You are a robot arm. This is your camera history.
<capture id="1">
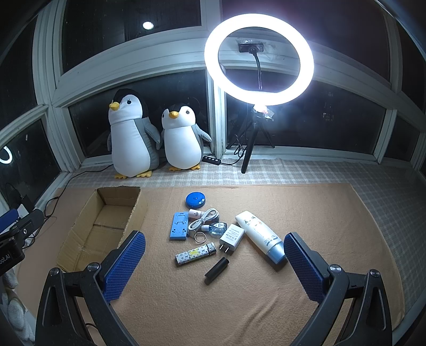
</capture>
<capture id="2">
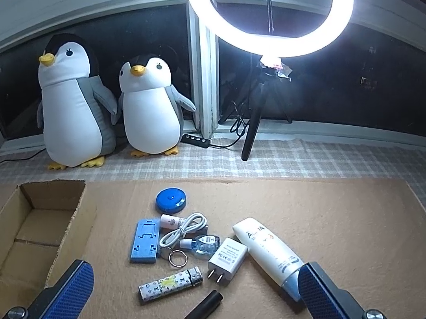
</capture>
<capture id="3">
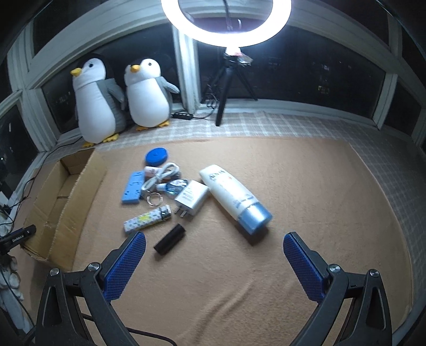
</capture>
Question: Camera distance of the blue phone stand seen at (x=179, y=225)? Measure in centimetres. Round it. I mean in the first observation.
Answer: 36 cm.

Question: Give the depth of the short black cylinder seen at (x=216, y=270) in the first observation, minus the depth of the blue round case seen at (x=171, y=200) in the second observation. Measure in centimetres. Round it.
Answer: -12 cm.

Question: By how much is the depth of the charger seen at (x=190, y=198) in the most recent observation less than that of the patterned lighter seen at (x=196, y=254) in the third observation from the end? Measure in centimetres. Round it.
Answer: 6 cm.

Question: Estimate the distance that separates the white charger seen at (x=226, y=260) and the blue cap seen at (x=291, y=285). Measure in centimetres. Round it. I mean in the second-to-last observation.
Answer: 9 cm.

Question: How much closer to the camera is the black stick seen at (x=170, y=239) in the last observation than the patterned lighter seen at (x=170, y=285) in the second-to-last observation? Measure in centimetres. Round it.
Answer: 7 cm.

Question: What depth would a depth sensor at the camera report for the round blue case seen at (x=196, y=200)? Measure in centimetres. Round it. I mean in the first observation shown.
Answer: 41 cm.

